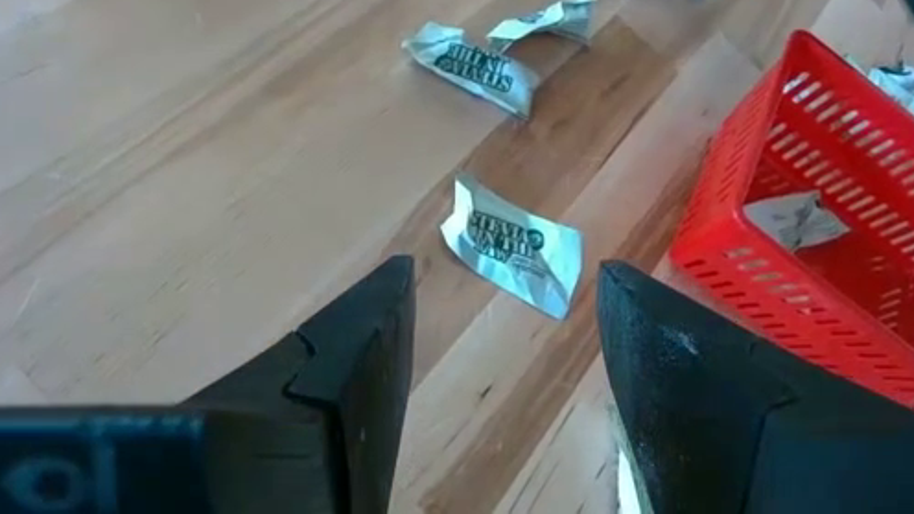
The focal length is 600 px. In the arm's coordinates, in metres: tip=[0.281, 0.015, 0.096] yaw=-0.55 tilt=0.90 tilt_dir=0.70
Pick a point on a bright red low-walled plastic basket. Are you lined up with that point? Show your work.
Bright red low-walled plastic basket: pixel (903, 304)
Going straight down, the gripper lands at: (377, 382)
Offset right in the picture ~ 0.253 m
Offset up in the picture ~ 0.050 m
Picture right, in the arm's axes = (cos(yaw), sin(yaw)) = (cos(-0.55), sin(-0.55)) = (0.853, -0.523)
Picture up, in the arm's axes = (-sin(yaw), cos(yaw)) = (0.523, 0.853)
Move = offset right * picture right + offset up * picture up = 0.253 * (0.853, -0.523) + 0.050 * (0.523, 0.853) = (0.242, -0.090) m
New position = tip + move = (0.281, 0.015) + (0.242, -0.090) = (0.523, -0.075) m
Length of the move = sqrt(0.242**2 + (-0.090)**2) = 0.258 m
Lined up (within 0.02 m)? 0.258 >= 0.02, so no
